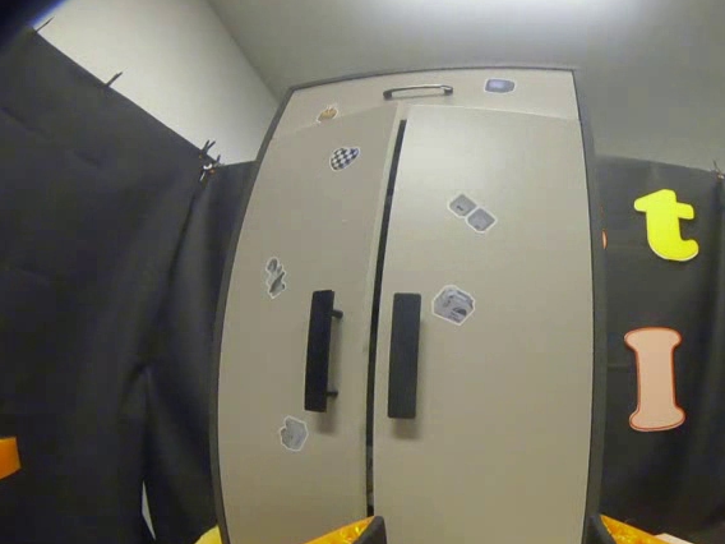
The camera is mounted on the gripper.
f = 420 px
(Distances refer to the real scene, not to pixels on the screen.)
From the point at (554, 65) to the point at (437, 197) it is 41.2 cm.
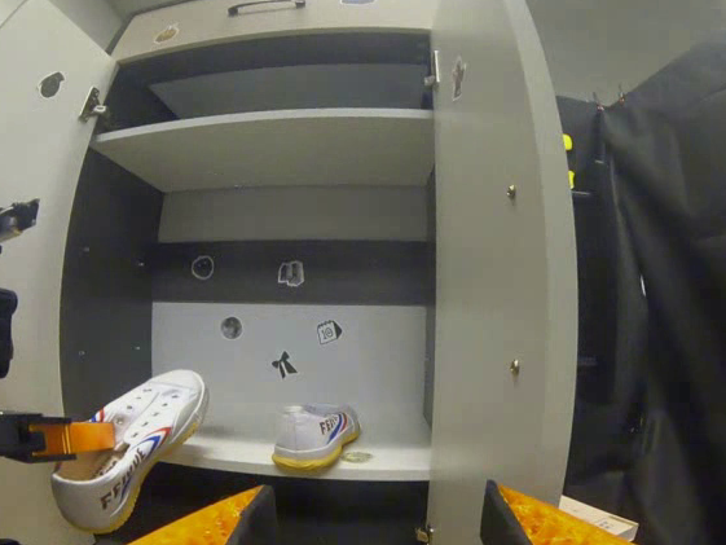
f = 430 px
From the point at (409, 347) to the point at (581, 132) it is 101.1 cm.
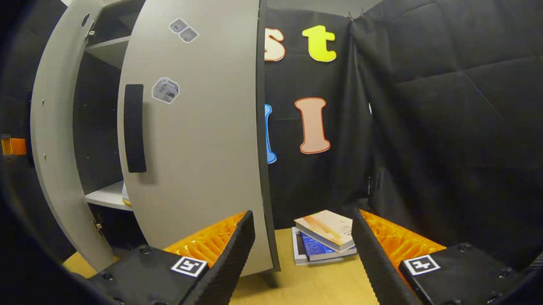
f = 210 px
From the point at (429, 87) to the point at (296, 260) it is 87.9 cm.
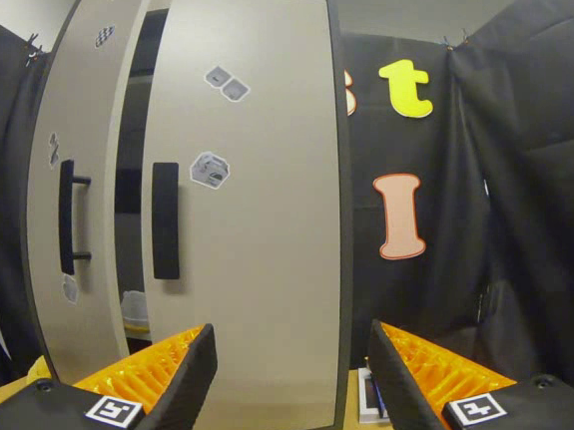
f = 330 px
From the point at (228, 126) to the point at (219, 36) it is 16.0 cm.
